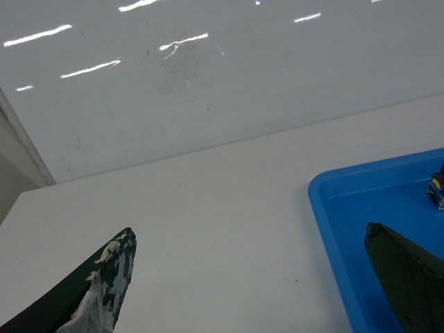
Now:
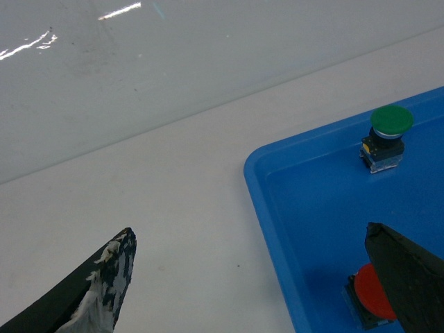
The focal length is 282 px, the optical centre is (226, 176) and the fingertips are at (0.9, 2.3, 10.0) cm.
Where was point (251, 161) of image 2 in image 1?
[315, 183]
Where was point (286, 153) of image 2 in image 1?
[351, 180]
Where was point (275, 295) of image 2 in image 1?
[336, 314]
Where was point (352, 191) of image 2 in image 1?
[418, 224]
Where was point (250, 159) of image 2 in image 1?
[314, 182]
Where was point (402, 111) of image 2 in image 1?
out of view
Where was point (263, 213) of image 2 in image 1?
[328, 232]
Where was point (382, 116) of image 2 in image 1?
out of view
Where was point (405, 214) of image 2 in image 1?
out of view
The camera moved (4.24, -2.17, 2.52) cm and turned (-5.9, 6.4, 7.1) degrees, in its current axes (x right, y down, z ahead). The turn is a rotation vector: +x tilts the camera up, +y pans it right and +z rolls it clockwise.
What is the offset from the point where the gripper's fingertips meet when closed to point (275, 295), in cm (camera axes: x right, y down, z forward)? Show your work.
Same point in image 1: (336, 314)
Lens distortion: small
Without the rotation = (336, 314) rotated by (5.9, -6.4, -7.1) degrees = (311, 264)
Disparity in x = 311 - 275 = 36 px
Pixels from centre = 311 - 226 = 85 px
Depth = (focal length * move right - pixels from centre * move ahead) / disparity = (282 * 4.24 - 85 * 2.52) / 36 = (1195.68 - 214.2) / 36 = 981.48 / 36 = 27.3 cm
Right of the camera = (x - centre x) * depth / focal length = (275 - 226) * 27.3 / 282 = 4.7 cm
Down from the camera = (y - centre y) * depth / focal length = (295 - 176) * 27.3 / 282 = 11.5 cm
Offset = (right, down, depth) - fingertips = (4.7, 11.5, 27.3) - (0.9, 2.3, 10.0) = (3.8, 9.2, 17.3) cm
Is that point where the fingertips would close? no
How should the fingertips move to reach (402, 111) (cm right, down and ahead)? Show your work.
Same point in image 1: out of view, so can't triangulate
Estimated depth ≈ 27.8 cm
Right of the camera ≈ 17.6 cm
Down from the camera ≈ -6.5 cm
Offset = (right, down, depth) - fingertips = (17.6, -6.5, 27.8) - (0.9, 2.3, 10.0) = (16.7, -8.8, 17.8) cm
Is that point where the fingertips would close? no
